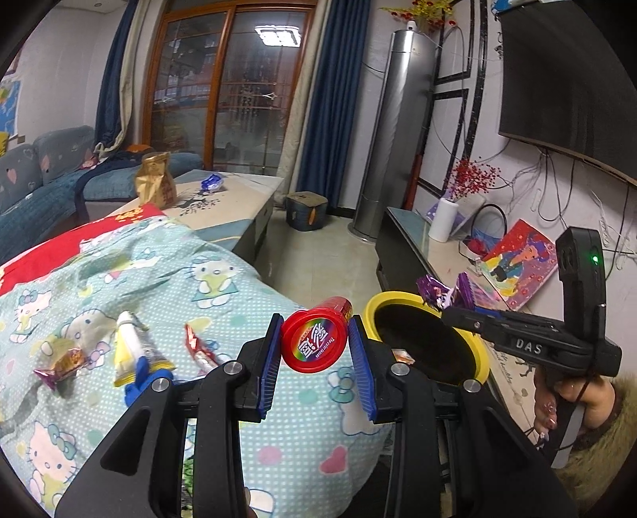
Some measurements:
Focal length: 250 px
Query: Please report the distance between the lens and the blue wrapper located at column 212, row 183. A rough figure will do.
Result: Roughly 114 cm.
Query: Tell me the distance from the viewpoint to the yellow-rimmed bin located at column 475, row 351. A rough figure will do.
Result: Roughly 39 cm from the viewpoint.
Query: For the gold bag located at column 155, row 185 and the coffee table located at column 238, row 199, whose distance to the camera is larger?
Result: Looks like the coffee table.
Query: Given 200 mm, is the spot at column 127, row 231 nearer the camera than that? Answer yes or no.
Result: No.
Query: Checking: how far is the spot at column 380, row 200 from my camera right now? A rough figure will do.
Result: About 180 cm from the camera.
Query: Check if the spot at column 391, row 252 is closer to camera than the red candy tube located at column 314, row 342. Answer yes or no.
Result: No.
